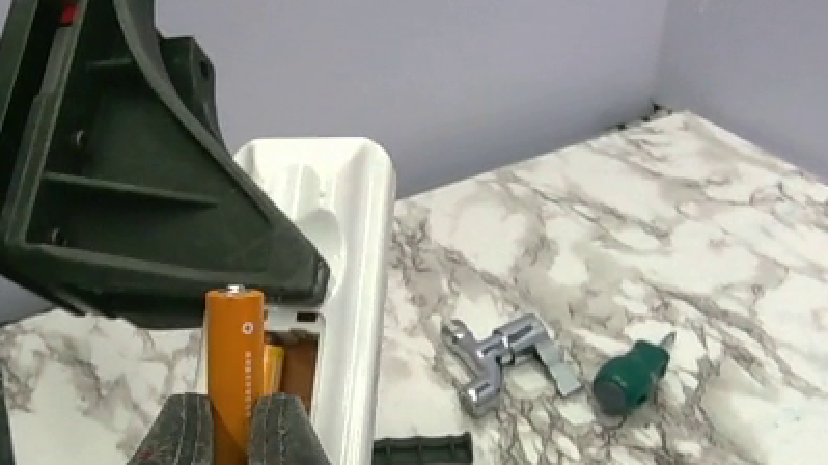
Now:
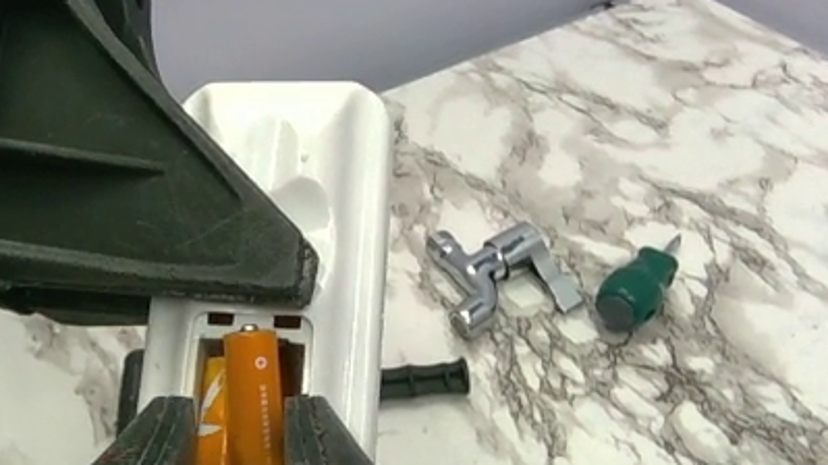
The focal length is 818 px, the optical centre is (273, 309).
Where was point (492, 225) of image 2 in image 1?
[503, 317]
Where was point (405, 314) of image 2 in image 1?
[418, 390]
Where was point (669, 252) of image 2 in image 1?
[663, 346]
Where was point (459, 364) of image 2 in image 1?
[464, 437]
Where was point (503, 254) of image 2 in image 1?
[509, 341]
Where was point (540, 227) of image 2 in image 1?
[546, 320]
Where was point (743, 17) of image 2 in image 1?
[745, 142]
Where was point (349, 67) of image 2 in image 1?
hidden
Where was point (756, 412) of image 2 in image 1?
out of view
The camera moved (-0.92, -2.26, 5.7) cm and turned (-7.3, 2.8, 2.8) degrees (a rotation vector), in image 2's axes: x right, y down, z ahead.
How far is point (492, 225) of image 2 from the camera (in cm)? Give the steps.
Match in image 1: (503, 317)
Lens distortion: small
Corrected for the turn = (503, 317) rotated by (7.3, -2.8, -2.8) degrees = (460, 203)
Parallax in x = 460 − 492 = -32 px
Pixels from centre = 460 − 273 = 187 px
Depth = (focal length × move right − pixels from centre × move ahead) / parallax = (818 × (-0.92) − 187 × 5.7) / (-32) = (-752.56 − 1065.9) / (-32) = -1818.46 / (-32) = 56.8 cm
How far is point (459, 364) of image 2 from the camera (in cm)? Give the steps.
Match in image 1: (464, 437)
Lens distortion: small
Corrected for the turn = (464, 437) rotated by (7.3, -2.8, -2.8) degrees = (424, 323)
Parallax in y = 323 − 364 = -41 px
Pixels from centre = 323 − 309 = 14 px
Depth = (focal length × move down − pixels from centre × move ahead) / parallax = (818 × (-2.26) − 14 × 5.7) / (-41) = (-1848.68 − 79.8) / (-41) = -1928.48 / (-41) = 47.0 cm
